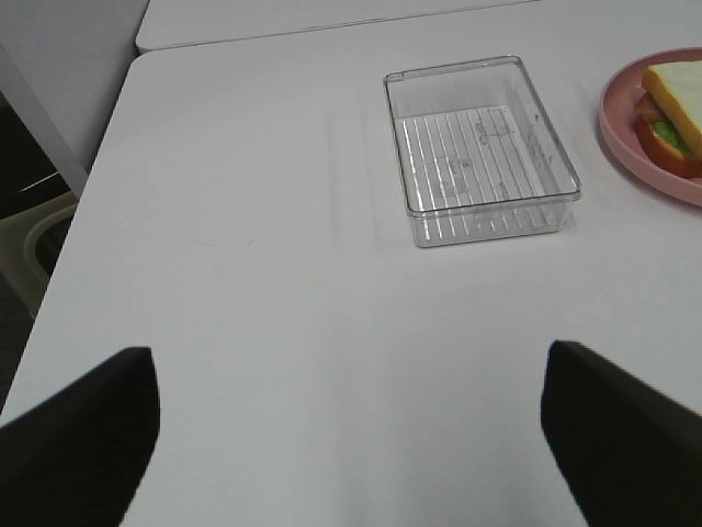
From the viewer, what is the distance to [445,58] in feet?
2.040

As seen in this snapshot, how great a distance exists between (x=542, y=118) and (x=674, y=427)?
1.381 feet

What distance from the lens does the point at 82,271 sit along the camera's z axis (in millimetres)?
473

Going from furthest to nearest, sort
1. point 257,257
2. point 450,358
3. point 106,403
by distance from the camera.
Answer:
point 257,257, point 450,358, point 106,403

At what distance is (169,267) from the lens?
1.528 ft

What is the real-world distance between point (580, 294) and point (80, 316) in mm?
393

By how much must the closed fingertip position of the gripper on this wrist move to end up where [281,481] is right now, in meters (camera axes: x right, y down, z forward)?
(-0.042, 0.120, 0.222)

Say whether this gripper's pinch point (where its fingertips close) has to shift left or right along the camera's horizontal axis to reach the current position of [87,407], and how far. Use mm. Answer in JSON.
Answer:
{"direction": "left", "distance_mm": 43}

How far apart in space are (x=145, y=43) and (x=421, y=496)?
641mm

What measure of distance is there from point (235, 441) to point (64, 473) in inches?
11.68

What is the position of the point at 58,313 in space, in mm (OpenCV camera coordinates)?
(-238, 61, 447)

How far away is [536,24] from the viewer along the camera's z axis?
64.4cm

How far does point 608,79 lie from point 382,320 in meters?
0.373

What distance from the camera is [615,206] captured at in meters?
0.457

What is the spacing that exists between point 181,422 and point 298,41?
48.5 centimetres

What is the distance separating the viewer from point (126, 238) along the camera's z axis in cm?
49.3

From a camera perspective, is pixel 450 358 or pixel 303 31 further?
pixel 303 31

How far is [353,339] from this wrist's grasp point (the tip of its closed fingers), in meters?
0.284

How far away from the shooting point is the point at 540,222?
17.32 inches

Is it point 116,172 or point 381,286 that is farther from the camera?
point 116,172

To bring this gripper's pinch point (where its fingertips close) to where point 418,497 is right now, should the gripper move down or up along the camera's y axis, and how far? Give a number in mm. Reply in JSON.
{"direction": "down", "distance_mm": 123}

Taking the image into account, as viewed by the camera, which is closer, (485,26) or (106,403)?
(106,403)

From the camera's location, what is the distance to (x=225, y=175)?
534 millimetres

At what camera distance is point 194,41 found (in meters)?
0.704

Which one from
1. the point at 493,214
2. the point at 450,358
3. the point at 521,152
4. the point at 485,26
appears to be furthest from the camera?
the point at 485,26

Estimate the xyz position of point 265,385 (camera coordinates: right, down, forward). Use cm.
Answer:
(-5.9, 10.4, 38.5)

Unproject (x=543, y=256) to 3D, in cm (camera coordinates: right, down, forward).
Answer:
(15.5, 1.3, 43.3)
